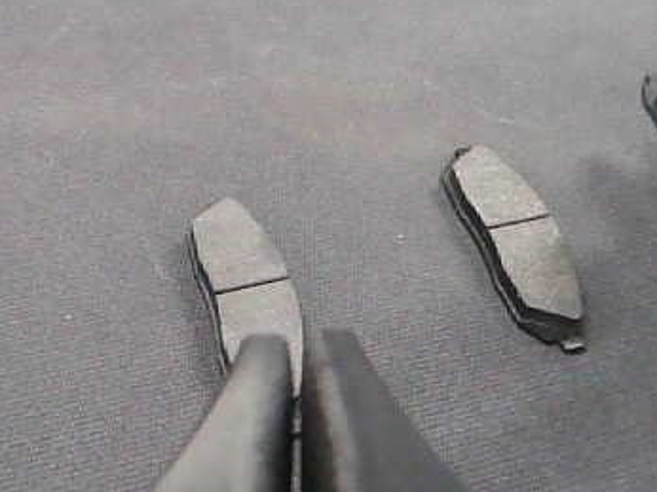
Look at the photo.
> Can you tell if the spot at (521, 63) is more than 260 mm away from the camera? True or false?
True.
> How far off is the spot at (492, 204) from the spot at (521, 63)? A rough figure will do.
125 mm.
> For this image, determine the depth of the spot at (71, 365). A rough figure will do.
367 mm.
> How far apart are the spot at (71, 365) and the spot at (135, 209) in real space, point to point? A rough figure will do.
83 mm.
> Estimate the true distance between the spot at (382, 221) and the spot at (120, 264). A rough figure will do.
119 mm.
